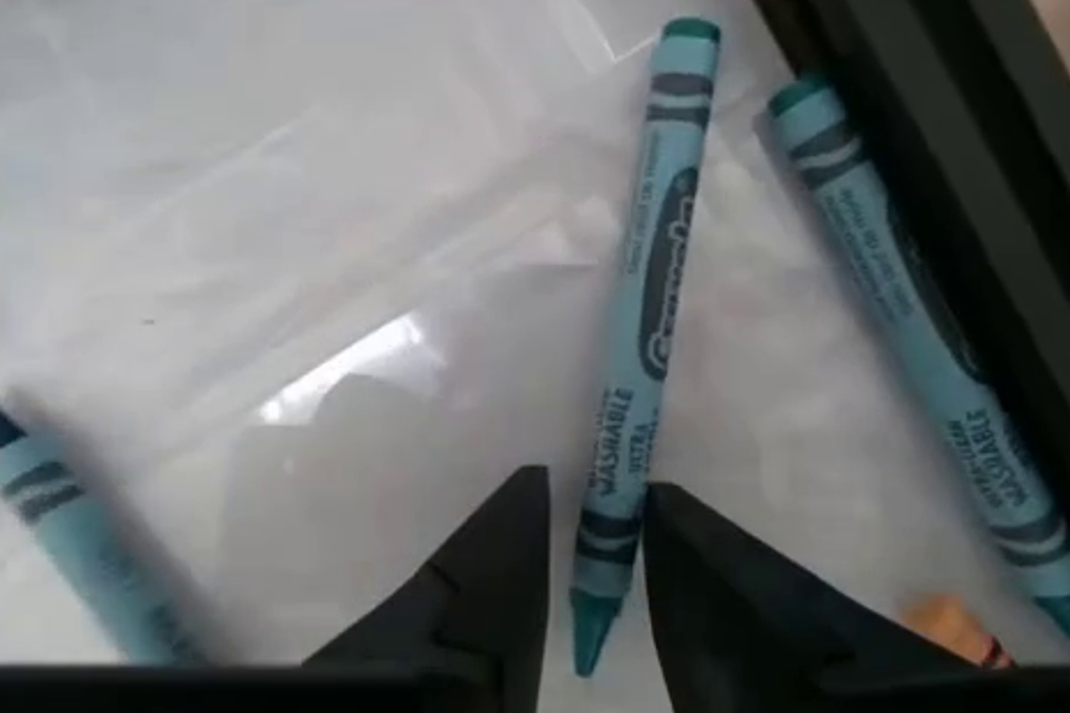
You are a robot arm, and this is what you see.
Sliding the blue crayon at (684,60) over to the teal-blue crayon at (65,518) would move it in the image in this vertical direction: down.
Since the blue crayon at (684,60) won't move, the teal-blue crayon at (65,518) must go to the right in the image to meet it.
